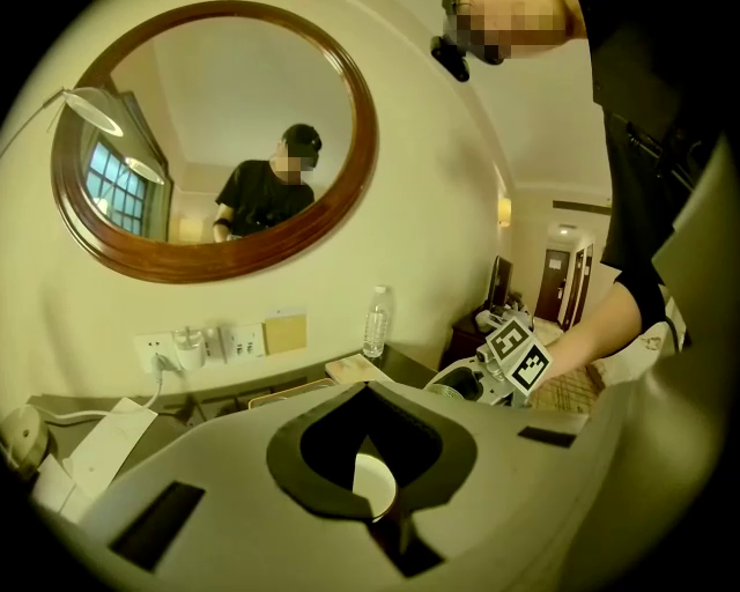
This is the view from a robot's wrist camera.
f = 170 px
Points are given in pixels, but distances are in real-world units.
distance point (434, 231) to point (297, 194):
606 mm
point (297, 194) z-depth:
338 mm
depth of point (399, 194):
546 mm
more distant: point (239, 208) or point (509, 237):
point (509, 237)
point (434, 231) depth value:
732 mm
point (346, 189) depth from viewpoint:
395 mm
